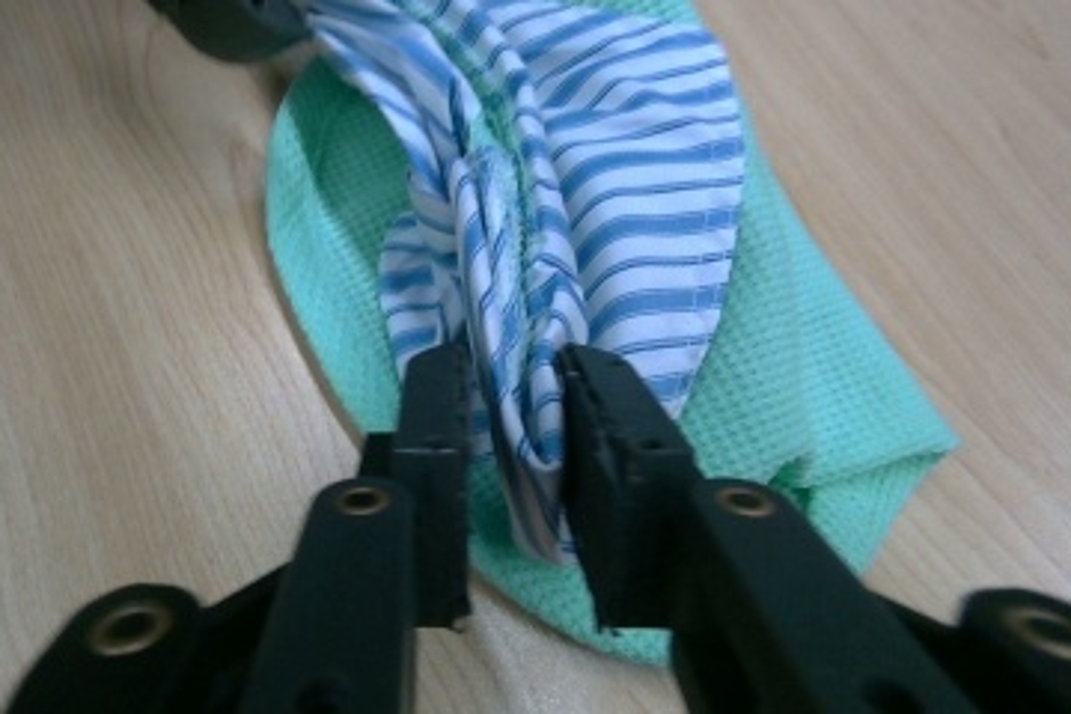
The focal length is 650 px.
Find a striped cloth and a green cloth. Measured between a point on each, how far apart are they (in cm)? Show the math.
Striped cloth: at (560, 108), depth ≈ 13.8 cm
Green cloth: at (810, 417), depth ≈ 14.0 cm
Difference in the image plane ≈ 8.6 cm
Depth difference = 14.0 - 13.8 = 0.2 cm
Distance = √(difference in the image plane² + depth difference²) = √(8.6² + 0.2²) = 8.6 cm
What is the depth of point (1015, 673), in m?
0.052
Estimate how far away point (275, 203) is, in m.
0.148
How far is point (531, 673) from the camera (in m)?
0.122
